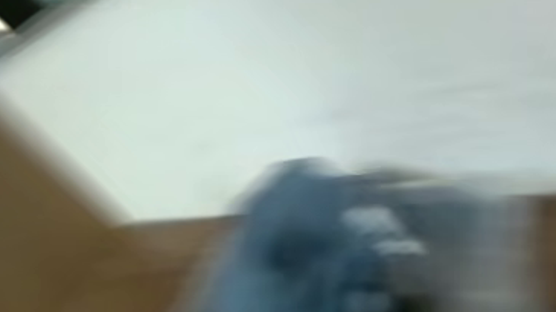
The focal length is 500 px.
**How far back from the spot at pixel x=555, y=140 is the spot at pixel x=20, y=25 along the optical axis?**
14.6 inches.

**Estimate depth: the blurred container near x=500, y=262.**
17.1 inches.

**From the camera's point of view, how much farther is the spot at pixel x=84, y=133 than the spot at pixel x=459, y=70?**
16.4 inches.

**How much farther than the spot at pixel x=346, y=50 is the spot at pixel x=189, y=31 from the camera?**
3.3 inches.

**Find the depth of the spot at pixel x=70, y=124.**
32.8 inches.

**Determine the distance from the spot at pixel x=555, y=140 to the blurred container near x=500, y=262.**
4.8 inches.

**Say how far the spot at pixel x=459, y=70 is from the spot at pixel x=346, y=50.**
4.1 inches.

